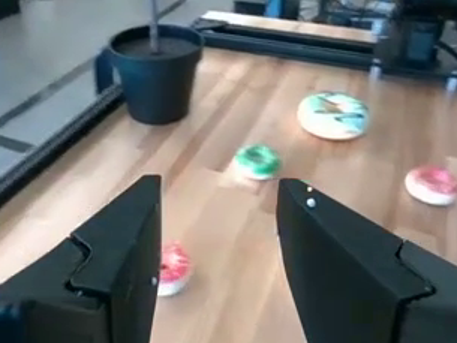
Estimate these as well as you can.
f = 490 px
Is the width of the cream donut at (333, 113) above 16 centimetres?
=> no
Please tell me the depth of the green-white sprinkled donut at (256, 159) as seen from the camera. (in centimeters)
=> 54.0
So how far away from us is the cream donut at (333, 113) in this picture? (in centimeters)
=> 59.8
